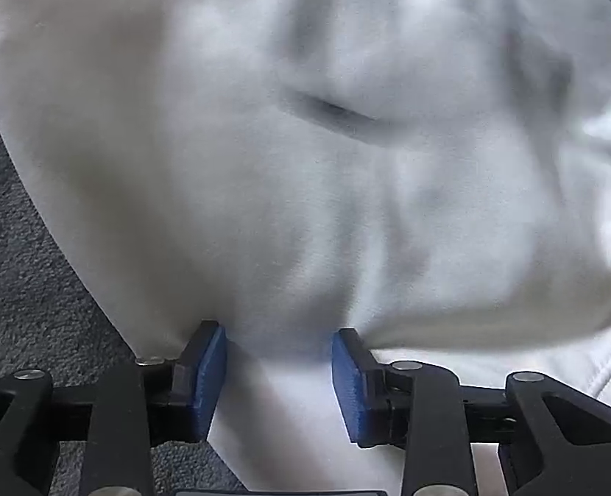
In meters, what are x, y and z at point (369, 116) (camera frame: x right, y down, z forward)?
(0.020, -0.041, 0.167)

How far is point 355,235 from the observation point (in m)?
0.15

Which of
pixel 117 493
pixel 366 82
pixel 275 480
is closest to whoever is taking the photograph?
pixel 117 493

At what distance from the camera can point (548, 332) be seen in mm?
158

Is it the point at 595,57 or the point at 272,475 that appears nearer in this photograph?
the point at 272,475

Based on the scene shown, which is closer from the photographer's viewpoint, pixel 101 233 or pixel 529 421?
pixel 529 421

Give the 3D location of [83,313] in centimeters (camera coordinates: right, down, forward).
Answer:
(-6.5, 2.0, 15.3)

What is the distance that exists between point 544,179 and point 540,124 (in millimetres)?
25

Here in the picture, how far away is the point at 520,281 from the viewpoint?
0.16 metres

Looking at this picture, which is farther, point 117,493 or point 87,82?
point 87,82

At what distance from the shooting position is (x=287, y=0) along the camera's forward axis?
17.3 cm

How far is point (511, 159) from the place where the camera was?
173 millimetres

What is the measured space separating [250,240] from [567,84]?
0.15m

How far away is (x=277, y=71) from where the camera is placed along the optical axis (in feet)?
0.54

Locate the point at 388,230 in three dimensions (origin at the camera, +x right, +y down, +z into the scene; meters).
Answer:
(0.024, -0.005, 0.155)

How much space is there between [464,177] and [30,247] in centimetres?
13.7

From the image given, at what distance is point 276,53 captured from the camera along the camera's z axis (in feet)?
0.55

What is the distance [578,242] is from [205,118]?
0.412 feet

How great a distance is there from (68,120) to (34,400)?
0.09m

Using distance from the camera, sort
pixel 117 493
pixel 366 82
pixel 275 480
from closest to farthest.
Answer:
1. pixel 117 493
2. pixel 275 480
3. pixel 366 82

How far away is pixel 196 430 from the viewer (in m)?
0.10

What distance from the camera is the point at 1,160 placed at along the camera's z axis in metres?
0.16

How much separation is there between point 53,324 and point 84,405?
0.07 metres
